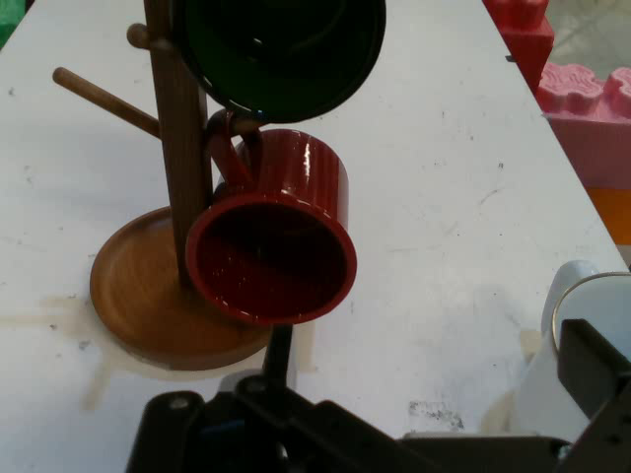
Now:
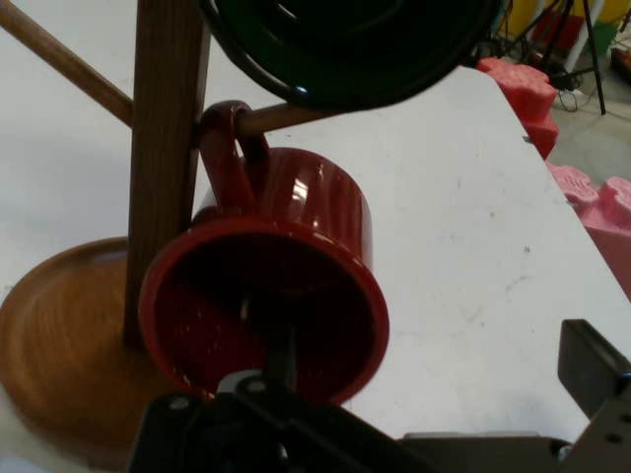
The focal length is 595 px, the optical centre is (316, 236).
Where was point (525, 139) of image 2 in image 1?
[508, 58]
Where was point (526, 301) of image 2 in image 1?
[497, 211]
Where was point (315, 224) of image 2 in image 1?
[297, 192]
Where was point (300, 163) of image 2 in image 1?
[284, 143]
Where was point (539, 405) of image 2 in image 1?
[501, 293]
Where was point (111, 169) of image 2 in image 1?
[149, 149]
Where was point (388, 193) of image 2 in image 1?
[380, 133]
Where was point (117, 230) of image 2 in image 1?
[161, 200]
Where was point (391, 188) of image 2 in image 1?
[382, 128]
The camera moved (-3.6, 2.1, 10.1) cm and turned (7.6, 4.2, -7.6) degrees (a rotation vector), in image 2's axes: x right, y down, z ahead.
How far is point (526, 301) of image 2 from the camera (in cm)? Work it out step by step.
Same point in image 1: (497, 211)
Lens distortion: small
With the camera's turn undone = (497, 211) rotated by (-7.6, -4.2, 7.6) degrees = (448, 311)
Parallax in x = 448 - 526 = -78 px
Pixels from centre = 448 - 316 = 132 px
Depth = (focal length * move right - pixels from centre * move ahead) / parallax = (595 * (-3.6) - 132 * 10.1) / (-78) = (-2142 - 1333.2) / (-78) = -3475.2 / (-78) = 44.6 cm
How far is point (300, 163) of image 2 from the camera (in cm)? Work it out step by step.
Same point in image 1: (284, 143)
Lens distortion: small
With the camera's turn undone = (284, 143) rotated by (-7.6, -4.2, 7.6) degrees = (248, 216)
Parallax in y = 216 - 163 = 53 px
Pixels from centre = 216 - 236 = -20 px
Depth = (focal length * move down - pixels from centre * move ahead) / parallax = (595 * 2.1 - (-20) * 10.1) / 53 = (1249.5 - (-202)) / 53 = 1451.5 / 53 = 27.4 cm
